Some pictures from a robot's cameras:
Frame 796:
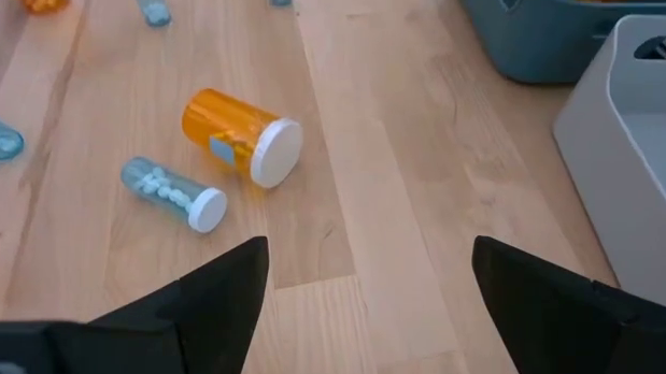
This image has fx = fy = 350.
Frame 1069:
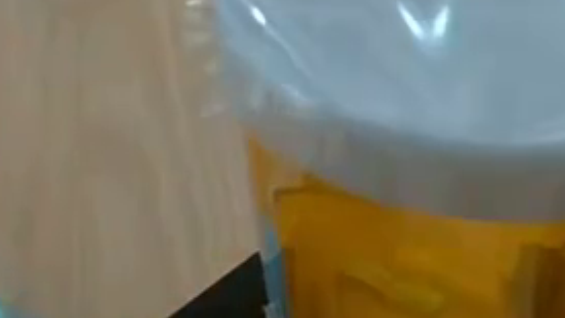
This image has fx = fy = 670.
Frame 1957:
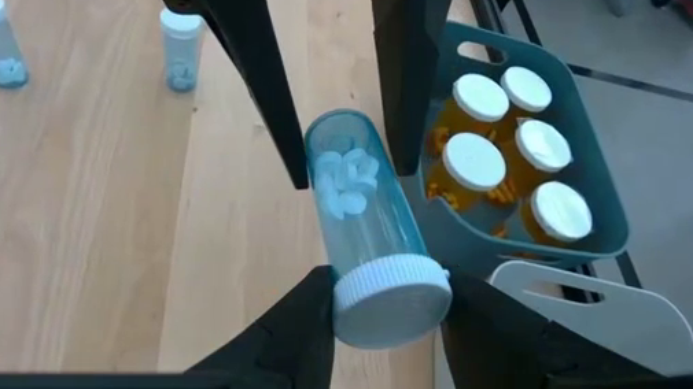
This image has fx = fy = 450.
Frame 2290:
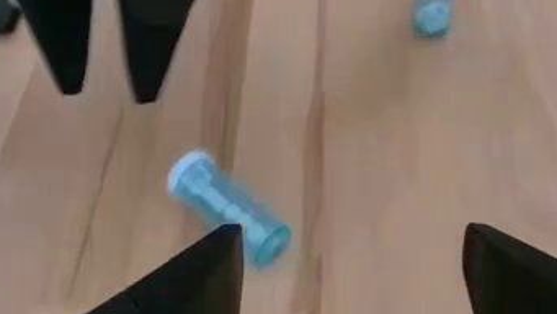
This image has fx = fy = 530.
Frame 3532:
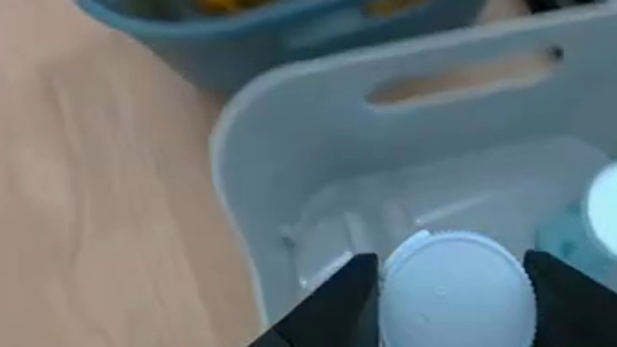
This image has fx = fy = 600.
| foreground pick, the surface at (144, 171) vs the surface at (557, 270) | the surface at (557, 270) |
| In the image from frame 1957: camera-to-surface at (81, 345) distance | 23.8cm |
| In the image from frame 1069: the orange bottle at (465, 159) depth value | 4.3cm |
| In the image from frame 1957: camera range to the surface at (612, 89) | 219.7cm |
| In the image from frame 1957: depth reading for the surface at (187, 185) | 30.8cm |
